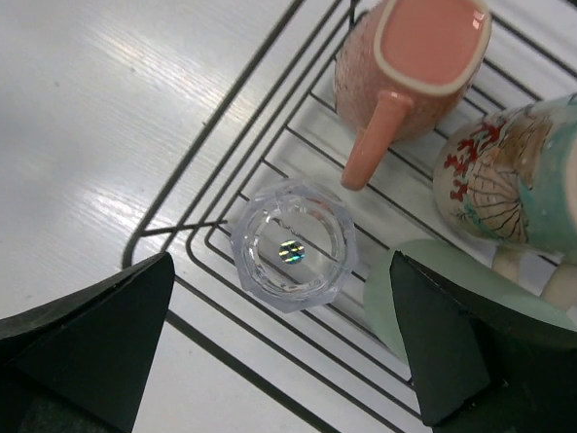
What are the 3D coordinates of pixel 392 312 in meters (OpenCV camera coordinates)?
(0.063, 0.058, 0.229)

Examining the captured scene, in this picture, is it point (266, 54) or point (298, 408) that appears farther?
point (298, 408)

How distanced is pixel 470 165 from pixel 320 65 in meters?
0.14

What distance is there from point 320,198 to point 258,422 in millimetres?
226

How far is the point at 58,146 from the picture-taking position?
0.31m

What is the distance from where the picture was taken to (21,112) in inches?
12.34

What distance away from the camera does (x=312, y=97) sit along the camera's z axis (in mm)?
300

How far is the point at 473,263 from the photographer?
236mm

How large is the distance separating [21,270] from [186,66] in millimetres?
221

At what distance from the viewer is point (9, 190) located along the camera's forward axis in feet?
1.05

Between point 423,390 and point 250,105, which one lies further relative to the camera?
point 250,105

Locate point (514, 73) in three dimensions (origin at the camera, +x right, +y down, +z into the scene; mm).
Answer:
(175, -111, 290)

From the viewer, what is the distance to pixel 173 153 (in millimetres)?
309

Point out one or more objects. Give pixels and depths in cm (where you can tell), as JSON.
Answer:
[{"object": "clear glass", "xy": [293, 247]}, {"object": "green tumbler", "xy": [381, 297], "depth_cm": 25.2}, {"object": "pinkish mug", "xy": [417, 65], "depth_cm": 17.2}, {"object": "cream patterned mug", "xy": [520, 183], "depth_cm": 16.7}, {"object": "rack", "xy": [249, 370], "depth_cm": 31.9}]

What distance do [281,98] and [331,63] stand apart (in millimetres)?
47

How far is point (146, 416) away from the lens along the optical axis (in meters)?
0.33

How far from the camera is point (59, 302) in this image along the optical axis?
97 mm

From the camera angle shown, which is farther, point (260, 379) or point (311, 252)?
point (260, 379)
